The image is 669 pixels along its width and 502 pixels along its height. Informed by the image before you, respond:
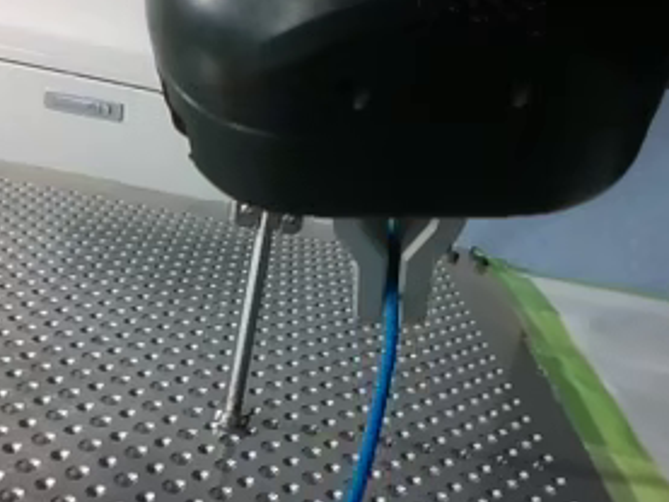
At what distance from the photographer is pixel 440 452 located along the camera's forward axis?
0.380m

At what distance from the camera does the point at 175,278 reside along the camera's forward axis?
0.528 meters

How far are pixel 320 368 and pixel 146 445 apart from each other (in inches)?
5.42

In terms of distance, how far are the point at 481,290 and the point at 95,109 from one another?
737mm

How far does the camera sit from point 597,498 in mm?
370

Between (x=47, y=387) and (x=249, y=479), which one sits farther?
(x=47, y=387)

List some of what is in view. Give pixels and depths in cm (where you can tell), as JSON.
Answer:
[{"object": "blue cable", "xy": [375, 404]}, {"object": "thin metal post", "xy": [247, 317], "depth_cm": 34.9}]

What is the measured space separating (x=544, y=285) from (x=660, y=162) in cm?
44.4

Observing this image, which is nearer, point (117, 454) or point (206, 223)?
point (117, 454)

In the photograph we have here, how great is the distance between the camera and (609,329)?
24.57 inches

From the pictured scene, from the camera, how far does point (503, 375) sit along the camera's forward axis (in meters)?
0.490

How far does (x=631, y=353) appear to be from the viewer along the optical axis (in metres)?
0.584

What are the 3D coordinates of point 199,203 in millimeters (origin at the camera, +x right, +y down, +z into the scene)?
(-130, -45, 708)

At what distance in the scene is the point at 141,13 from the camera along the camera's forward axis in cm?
132.7

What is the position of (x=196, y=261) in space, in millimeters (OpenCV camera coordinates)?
(-107, 8, 568)

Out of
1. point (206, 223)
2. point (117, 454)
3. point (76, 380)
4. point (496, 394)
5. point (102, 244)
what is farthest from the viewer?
point (206, 223)

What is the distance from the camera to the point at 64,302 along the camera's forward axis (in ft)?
1.486

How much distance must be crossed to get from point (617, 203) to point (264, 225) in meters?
0.749
